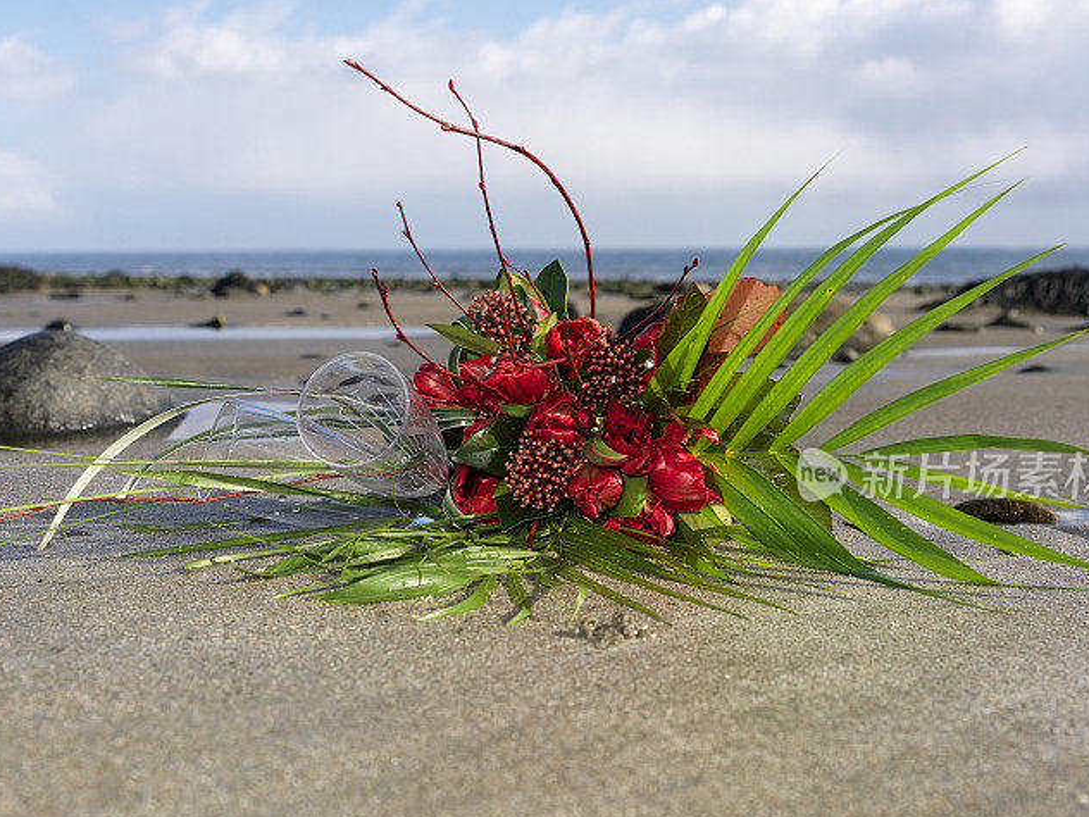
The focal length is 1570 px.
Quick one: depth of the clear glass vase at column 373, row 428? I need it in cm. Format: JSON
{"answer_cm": 91.1}
